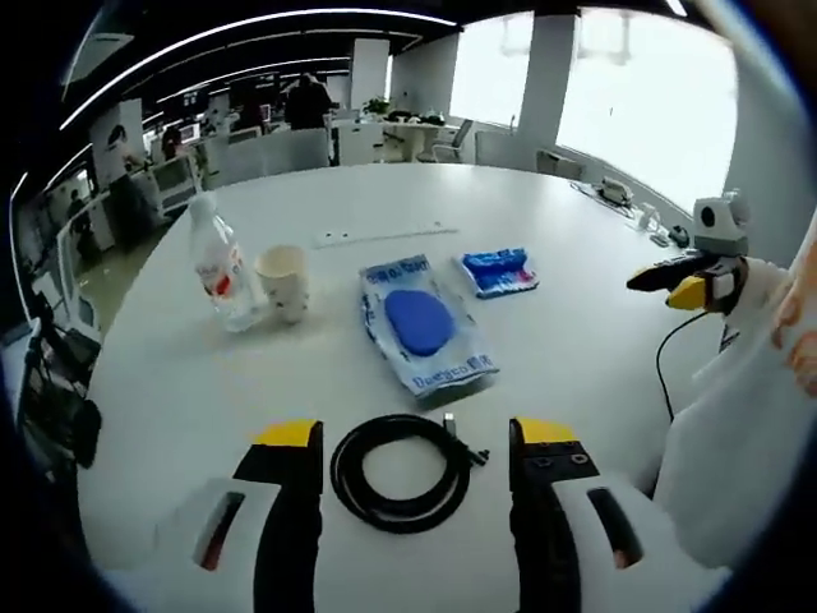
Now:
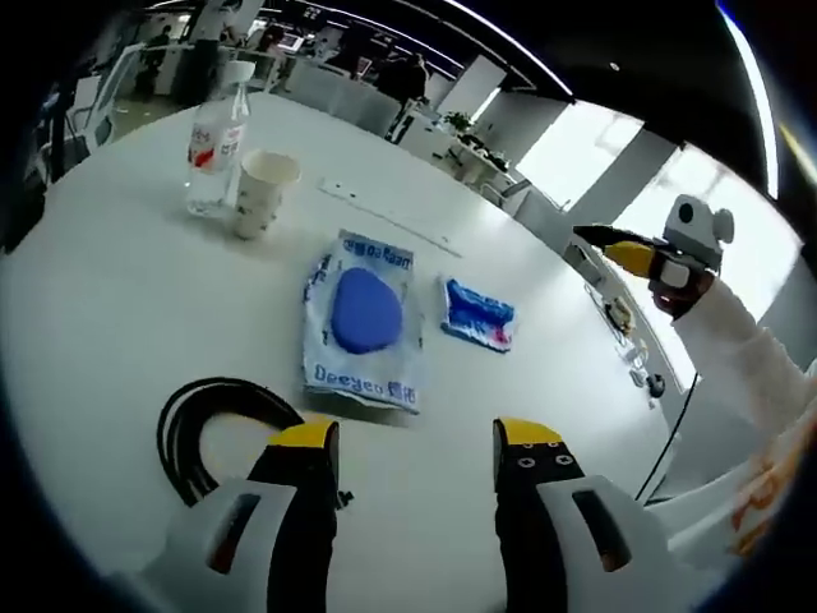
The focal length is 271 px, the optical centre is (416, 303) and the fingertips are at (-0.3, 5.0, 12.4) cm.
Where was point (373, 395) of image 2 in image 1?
[462, 375]
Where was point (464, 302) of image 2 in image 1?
[482, 267]
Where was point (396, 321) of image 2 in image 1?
[444, 313]
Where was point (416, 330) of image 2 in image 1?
[462, 311]
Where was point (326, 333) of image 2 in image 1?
[404, 353]
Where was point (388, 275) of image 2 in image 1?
[416, 282]
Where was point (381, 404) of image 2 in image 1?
[471, 378]
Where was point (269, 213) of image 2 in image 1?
[302, 295]
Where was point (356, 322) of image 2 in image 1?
[418, 332]
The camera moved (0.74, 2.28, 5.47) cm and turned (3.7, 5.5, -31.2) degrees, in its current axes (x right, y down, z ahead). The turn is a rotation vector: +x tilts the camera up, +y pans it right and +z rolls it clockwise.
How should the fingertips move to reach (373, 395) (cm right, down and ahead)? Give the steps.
In image 1: (462, 375)
Lens distortion: too large to triangulate
Depth ≈ 19.6 cm
Right of the camera ≈ -3.3 cm
Down from the camera ≈ 7.0 cm
From the fingertips = (right, down, depth) − fingertips = (-3.3, 7.0, 19.6) − (-0.3, 5.0, 12.4) = (-3.0, 2.0, 7.2) cm
Would the fingertips close on that exact spot? no
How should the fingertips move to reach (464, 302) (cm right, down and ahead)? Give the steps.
In image 1: (482, 267)
Lens distortion: too large to triangulate
Depth ≈ 35.6 cm
Right of the camera = (x − centre x) × depth / focal length = (464 − 416) × 35.6 / 271 = 6.3 cm
Down from the camera = (y − centre y) × depth / focal length = (302 − 303) × 35.6 / 271 = -0.1 cm
From the fingertips = (right, down, depth) − fingertips = (6.3, -0.1, 35.6) − (-0.3, 5.0, 12.4) = (6.6, -5.1, 23.2) cm
Would the fingertips close on that exact spot? no
